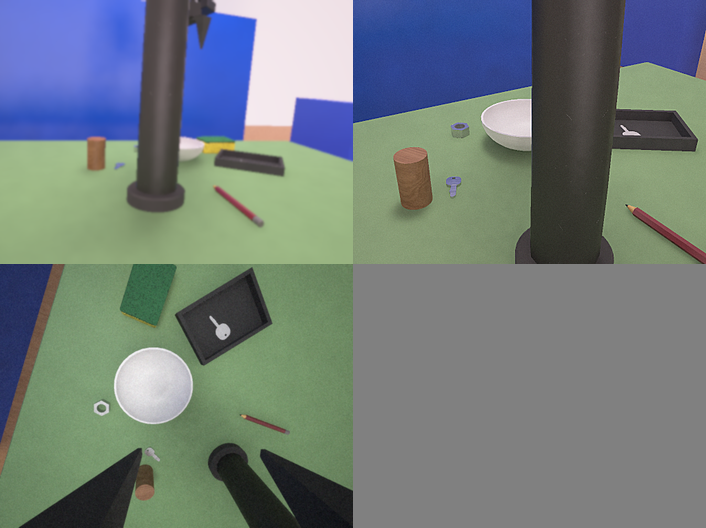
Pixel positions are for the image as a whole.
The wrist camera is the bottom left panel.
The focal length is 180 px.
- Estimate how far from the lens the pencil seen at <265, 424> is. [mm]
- 405mm.
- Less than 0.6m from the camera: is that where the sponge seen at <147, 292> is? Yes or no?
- Yes.
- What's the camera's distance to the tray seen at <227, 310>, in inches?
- 13.2in.
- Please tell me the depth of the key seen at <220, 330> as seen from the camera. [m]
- 0.339m.
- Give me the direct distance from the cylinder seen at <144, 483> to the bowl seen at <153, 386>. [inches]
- 7.2in.
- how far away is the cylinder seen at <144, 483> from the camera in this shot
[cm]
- 33.6cm.
